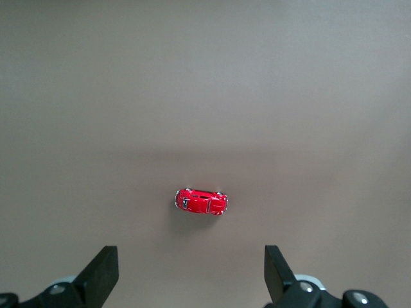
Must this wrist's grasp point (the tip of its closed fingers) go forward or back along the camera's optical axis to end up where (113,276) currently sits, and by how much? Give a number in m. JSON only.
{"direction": "back", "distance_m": 0.019}

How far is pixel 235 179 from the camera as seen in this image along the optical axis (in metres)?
0.538

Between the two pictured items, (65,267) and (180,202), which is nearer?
(180,202)

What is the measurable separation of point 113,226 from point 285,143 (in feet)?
1.382

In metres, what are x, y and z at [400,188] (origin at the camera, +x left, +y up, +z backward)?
(-0.422, -0.069, -0.538)

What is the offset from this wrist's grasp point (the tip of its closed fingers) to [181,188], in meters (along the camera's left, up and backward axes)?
(0.046, -0.008, -0.378)

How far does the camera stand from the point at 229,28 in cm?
47.7

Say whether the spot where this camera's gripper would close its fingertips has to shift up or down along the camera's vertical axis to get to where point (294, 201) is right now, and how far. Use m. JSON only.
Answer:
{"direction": "down", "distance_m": 0.037}

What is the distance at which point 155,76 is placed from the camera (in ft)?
1.625

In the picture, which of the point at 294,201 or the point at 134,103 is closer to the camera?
the point at 134,103

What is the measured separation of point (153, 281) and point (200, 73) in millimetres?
484

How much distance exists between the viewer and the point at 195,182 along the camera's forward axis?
0.540 meters

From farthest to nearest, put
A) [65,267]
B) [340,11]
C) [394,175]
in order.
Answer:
[65,267] > [394,175] > [340,11]

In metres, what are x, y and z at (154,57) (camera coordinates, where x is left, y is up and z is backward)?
(0.105, 0.196, -0.489)

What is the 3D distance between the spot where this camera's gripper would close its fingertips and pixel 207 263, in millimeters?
452

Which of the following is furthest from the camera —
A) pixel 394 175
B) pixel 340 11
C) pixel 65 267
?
pixel 65 267

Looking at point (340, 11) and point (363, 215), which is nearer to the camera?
point (340, 11)

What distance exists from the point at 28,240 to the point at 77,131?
0.937 ft

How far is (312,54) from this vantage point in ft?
1.591

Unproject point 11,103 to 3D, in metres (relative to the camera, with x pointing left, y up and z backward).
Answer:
(0.404, 0.110, -0.509)

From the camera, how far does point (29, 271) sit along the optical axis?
0.583m

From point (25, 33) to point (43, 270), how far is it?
0.518 metres

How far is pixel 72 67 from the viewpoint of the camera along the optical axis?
49.4 cm

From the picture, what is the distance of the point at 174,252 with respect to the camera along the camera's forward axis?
572 mm

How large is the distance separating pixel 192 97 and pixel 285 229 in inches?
13.91

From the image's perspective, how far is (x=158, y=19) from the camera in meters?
0.475

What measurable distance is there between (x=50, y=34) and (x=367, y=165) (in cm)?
70.1
